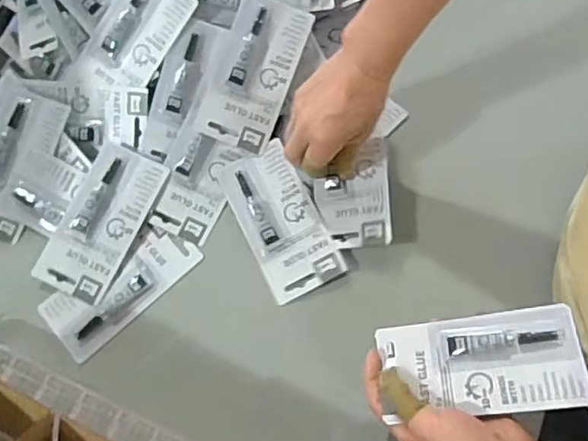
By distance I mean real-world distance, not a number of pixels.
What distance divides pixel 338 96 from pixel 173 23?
0.692ft

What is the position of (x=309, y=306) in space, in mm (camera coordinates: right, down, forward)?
(15, 85, 575)

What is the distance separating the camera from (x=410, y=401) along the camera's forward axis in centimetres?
45.6

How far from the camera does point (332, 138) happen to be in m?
0.524

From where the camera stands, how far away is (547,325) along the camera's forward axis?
46.1 centimetres

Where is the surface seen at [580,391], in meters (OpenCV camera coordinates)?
(0.216, 0.129, 0.435)

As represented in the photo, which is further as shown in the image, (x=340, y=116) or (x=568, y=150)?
(x=568, y=150)

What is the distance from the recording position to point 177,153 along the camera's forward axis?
0.614 meters

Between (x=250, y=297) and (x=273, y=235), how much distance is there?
2.61 inches

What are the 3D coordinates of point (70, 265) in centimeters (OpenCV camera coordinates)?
(-22.8, 4.6, 60.0)

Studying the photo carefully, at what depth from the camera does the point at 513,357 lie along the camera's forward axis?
0.464 meters

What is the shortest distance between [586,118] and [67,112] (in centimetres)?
55.4

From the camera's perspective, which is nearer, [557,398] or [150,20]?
[557,398]

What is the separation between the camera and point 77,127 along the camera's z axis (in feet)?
2.084

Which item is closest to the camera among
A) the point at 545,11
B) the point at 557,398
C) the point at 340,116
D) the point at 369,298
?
the point at 557,398

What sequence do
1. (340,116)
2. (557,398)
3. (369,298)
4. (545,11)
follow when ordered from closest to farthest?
(557,398) → (340,116) → (369,298) → (545,11)

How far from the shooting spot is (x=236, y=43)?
59.7cm

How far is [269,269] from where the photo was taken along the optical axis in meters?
0.588

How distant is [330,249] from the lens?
1.901 feet

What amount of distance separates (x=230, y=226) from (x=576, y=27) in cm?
43.7

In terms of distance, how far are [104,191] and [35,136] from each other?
103 mm

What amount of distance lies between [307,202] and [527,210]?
222 mm

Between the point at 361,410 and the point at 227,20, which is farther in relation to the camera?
the point at 227,20
